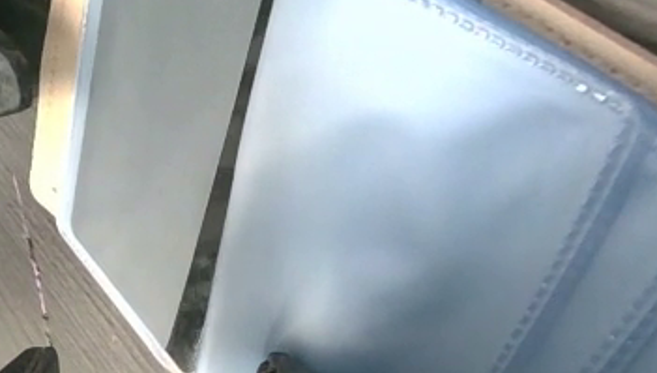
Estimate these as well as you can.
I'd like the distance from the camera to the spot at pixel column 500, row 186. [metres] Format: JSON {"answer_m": 0.103}
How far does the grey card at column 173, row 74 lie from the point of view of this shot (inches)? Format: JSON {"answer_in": 5.9}
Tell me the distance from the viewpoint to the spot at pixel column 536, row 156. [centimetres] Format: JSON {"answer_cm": 9.9}
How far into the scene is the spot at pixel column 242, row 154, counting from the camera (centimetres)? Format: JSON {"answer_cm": 13.7}
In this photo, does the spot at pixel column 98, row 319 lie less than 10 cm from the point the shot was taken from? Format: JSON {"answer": false}
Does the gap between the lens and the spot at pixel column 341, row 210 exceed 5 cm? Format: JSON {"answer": true}
